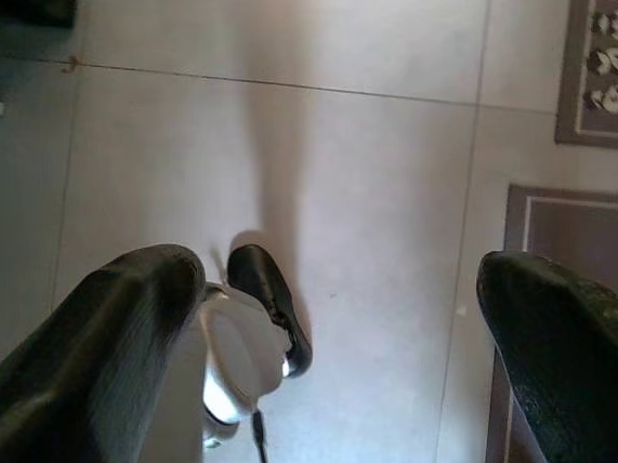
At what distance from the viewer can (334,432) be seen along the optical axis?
64.5cm

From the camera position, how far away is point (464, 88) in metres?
0.618

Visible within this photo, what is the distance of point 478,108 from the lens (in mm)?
618

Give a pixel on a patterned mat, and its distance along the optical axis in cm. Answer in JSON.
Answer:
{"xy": [614, 56], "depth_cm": 60.7}

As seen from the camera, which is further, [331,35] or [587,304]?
[331,35]

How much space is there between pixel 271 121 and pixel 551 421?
58.8 cm

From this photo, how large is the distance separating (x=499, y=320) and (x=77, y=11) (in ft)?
2.421

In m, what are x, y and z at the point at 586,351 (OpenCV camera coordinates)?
(0.042, 0.018, 0.066)

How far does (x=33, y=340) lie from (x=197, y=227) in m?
0.588

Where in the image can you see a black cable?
(261,439)

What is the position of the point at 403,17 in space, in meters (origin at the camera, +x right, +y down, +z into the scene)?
(0.132, -0.300, 0.616)

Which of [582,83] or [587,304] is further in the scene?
[582,83]

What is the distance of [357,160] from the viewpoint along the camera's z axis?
62.1 centimetres

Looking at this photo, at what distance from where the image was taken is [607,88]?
23.94 inches

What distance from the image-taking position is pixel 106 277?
75 mm

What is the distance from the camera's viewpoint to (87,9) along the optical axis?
2.075 feet

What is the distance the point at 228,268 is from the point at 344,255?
16.7 centimetres

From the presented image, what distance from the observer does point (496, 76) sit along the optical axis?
2.022 ft

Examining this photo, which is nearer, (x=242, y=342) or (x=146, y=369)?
(x=146, y=369)
